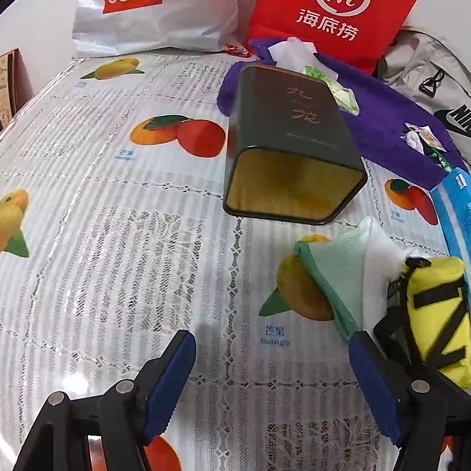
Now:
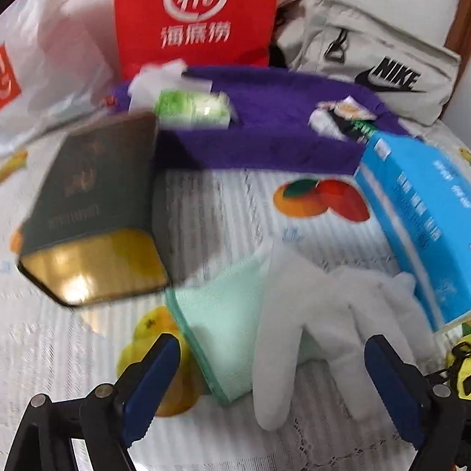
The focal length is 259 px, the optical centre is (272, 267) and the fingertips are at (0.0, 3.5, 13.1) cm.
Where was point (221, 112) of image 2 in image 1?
[352, 106]
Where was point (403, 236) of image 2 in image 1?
[461, 242]
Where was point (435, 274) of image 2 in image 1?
out of view
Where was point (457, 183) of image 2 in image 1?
out of view
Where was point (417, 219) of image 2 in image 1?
out of view
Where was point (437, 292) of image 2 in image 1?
out of view
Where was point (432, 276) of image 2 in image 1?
out of view
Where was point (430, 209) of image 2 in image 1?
out of view
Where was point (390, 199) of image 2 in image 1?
[457, 215]
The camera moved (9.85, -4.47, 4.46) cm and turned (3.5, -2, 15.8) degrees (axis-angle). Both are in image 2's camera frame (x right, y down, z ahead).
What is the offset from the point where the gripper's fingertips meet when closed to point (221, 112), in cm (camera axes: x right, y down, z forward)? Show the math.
Same point in image 1: (352, 106)
Lens distortion: too large to triangulate
Estimated depth ~ 21.3 cm
Right of the camera ~ -4.9 cm
Down from the camera ~ -14.9 cm
From the fingertips = (right, down, depth) - fingertips = (-4.9, -14.9, 21.3) - (0.0, 3.5, 13.1) = (-4.9, -18.4, 8.2) cm
Between the fingers? no
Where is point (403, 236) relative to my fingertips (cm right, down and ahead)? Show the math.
Same point in image 1: (461, 242)
Lens distortion: too large to triangulate
Estimated depth ~ 17.1 cm
Right of the camera ~ 9.6 cm
Down from the camera ~ -2.3 cm
From the fingertips = (right, down, depth) - fingertips = (9.6, -2.3, 17.1) - (0.0, 3.5, 13.1) = (9.6, -5.8, 4.0) cm
Between the fingers? no
